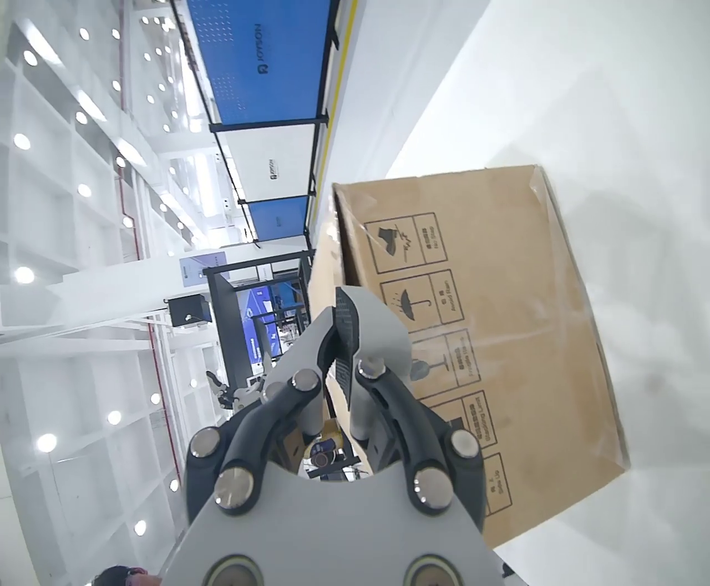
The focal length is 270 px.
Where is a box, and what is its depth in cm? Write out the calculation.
Location: (469, 257)
Opposite edges: (405, 179), (528, 529)
Apparent size = √((528 - 405)² + (529 - 179)²) = 371 px
True size ≈ 23.9 cm
Distance from the camera = focal length × true size / apparent size = 270 × 23.9 / 371 = 17.4 cm
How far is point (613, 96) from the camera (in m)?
0.136
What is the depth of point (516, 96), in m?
0.194
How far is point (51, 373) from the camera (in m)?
3.076
